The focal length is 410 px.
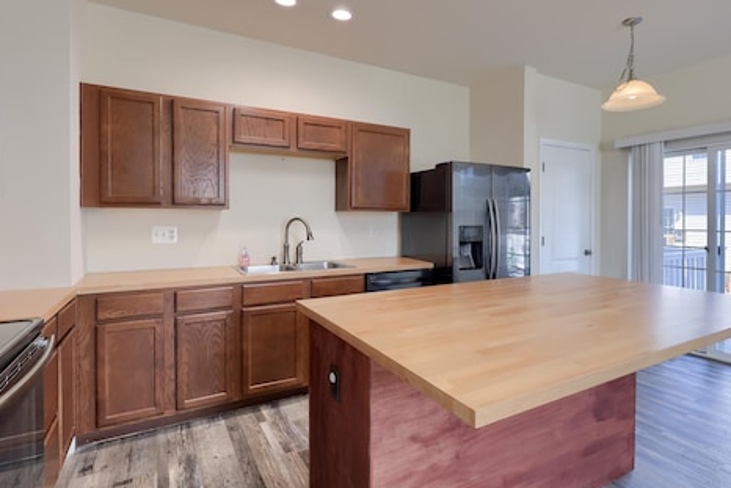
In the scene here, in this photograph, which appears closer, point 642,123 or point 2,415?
point 2,415

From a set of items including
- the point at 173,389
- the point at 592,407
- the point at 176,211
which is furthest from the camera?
the point at 176,211

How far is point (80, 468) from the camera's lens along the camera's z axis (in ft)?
7.75

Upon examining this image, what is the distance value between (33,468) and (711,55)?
17.1 ft

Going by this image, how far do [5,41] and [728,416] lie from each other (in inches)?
191

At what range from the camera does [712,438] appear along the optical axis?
224 centimetres

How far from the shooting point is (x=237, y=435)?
2.62 meters

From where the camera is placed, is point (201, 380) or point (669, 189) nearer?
point (201, 380)

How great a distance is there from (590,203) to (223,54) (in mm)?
3947

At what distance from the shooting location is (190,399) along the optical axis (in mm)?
2755

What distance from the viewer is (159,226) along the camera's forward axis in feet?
10.5

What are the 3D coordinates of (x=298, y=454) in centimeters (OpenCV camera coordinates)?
(-35, 117, 237)

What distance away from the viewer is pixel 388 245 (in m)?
4.05

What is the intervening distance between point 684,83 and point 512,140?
5.72ft

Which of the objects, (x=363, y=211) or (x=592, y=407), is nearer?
(x=592, y=407)

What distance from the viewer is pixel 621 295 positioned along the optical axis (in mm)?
1878

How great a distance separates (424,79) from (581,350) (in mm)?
3652

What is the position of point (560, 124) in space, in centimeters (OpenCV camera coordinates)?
(210, -127, 408)

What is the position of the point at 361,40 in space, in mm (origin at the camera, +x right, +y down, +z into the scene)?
(-9, -1691, 3339)

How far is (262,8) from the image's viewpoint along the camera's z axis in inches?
115

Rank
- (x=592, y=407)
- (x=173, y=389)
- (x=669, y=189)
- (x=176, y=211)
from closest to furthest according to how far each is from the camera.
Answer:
(x=592, y=407) → (x=173, y=389) → (x=176, y=211) → (x=669, y=189)

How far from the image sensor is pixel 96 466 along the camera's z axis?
2.37 m

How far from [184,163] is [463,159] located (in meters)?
2.77
